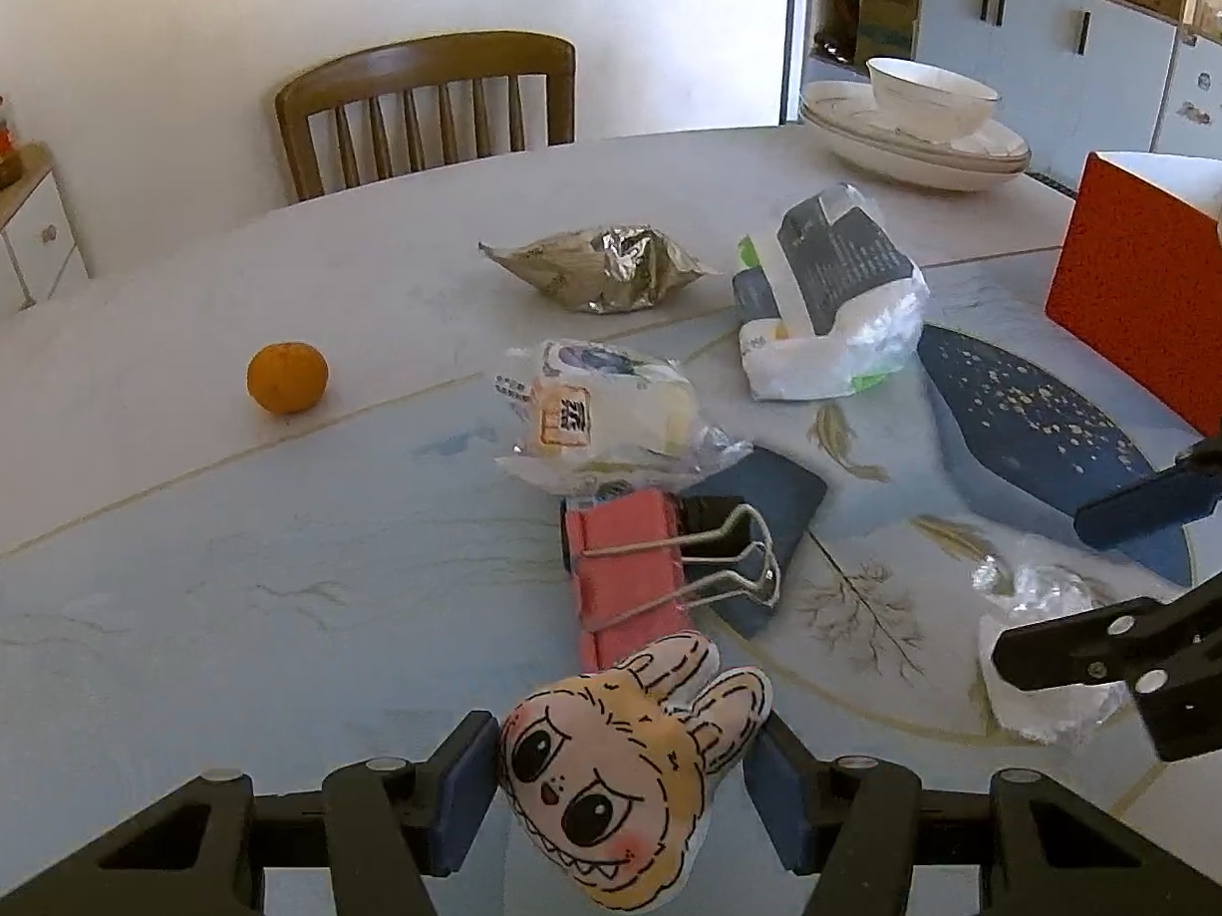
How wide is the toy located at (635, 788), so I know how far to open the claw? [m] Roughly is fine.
0.04 m.
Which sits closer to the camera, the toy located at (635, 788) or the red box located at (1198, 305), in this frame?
The toy.
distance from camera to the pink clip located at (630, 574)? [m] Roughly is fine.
0.21 m.
